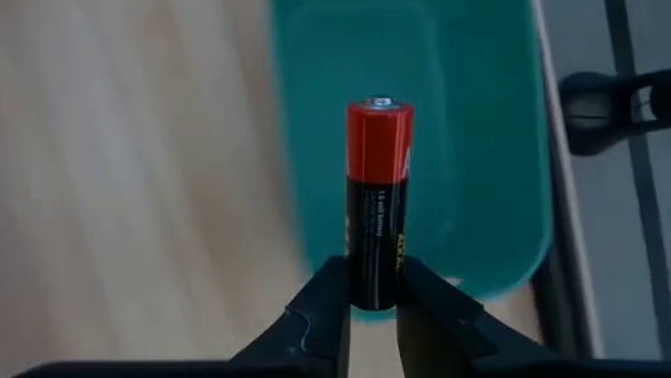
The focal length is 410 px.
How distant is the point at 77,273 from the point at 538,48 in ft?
0.718

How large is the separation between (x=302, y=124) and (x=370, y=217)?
4.70 inches

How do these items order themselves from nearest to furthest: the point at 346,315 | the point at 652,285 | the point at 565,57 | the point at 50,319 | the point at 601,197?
the point at 346,315 < the point at 50,319 < the point at 565,57 < the point at 601,197 < the point at 652,285

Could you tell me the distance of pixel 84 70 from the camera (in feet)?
0.588

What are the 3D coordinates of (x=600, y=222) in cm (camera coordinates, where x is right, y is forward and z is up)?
(69.4, 107.0, -8.9)

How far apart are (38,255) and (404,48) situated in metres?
0.197

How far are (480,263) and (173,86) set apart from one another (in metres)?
0.165

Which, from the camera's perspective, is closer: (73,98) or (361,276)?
(361,276)

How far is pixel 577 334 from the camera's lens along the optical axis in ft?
0.724

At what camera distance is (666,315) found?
1.146 meters

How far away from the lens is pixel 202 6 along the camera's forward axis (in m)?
0.190

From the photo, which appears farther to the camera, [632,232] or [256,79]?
[632,232]

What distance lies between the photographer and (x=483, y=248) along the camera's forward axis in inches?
7.64

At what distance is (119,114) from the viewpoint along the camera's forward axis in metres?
0.183

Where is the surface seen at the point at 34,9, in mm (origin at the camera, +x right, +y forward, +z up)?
(-129, 174, 77)

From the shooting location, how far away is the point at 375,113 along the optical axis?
80mm

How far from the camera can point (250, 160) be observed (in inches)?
7.73
